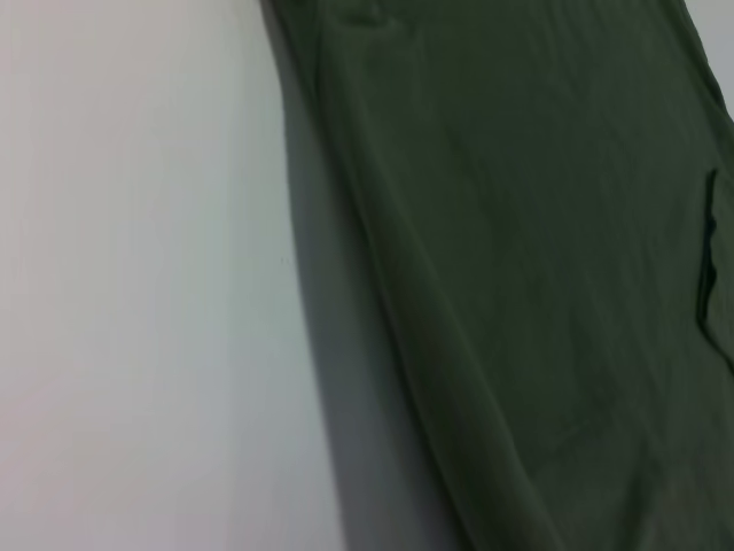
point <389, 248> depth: 249mm
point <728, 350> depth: 423mm
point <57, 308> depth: 171mm
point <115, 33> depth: 211mm
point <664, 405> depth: 346mm
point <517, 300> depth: 297mm
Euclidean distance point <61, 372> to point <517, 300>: 190mm
